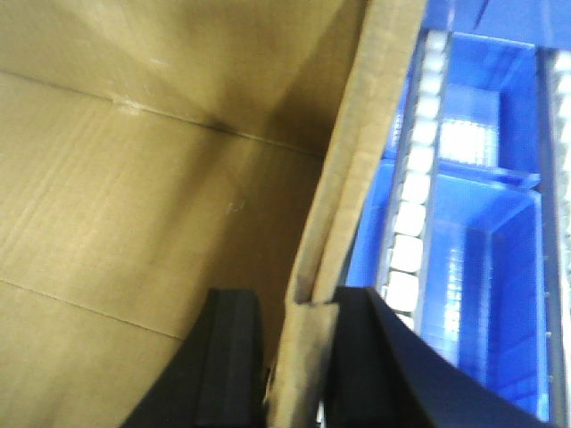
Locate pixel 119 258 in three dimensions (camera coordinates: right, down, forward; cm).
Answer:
(-11.0, 3.8, 29.5)

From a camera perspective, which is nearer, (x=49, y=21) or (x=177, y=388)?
(x=177, y=388)

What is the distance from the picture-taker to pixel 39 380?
26.7 cm

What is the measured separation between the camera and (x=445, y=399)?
69mm

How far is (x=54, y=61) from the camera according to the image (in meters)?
0.318

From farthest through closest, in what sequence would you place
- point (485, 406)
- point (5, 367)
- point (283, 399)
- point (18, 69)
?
1. point (18, 69)
2. point (5, 367)
3. point (283, 399)
4. point (485, 406)

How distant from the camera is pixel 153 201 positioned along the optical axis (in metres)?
0.311

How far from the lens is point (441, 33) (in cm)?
47.8

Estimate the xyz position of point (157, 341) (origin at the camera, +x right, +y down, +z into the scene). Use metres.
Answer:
(-0.079, 0.087, 0.274)

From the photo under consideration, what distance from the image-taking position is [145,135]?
1.088ft

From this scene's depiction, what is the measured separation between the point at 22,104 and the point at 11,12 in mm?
85

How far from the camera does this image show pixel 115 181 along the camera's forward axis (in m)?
0.317

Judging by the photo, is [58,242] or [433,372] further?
[58,242]

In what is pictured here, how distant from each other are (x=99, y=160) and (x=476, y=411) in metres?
0.312

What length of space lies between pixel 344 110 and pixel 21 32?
280mm

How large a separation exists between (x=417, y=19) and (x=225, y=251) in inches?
8.52

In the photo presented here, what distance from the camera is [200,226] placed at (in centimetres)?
30.4

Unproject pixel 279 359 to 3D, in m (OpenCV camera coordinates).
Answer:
(-0.001, 0.036, 0.099)

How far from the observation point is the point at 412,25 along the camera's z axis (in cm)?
10.8

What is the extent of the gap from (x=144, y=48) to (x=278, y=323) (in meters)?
0.194

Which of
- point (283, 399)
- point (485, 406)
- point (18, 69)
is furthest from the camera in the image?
point (18, 69)

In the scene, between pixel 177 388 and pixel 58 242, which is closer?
pixel 177 388
